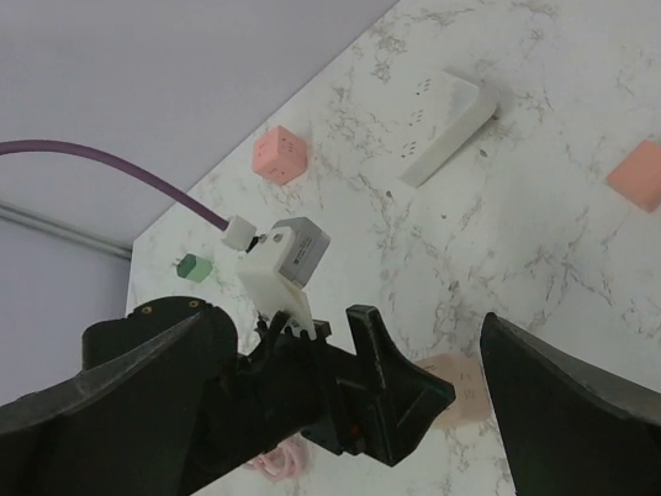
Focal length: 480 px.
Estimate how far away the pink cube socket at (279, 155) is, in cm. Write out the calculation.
Physical size ~ 8.7 cm
Edges: (257, 142), (304, 171)
Size in pixels = sqrt((304 - 257)**2 + (171 - 142)**2) = 55 px
Distance from the camera = focal length * physical size / size in pixels = 480 * 8.7 / 55 = 75.9 cm
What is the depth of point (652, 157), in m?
0.38
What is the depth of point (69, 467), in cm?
7.7
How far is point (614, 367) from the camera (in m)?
0.38
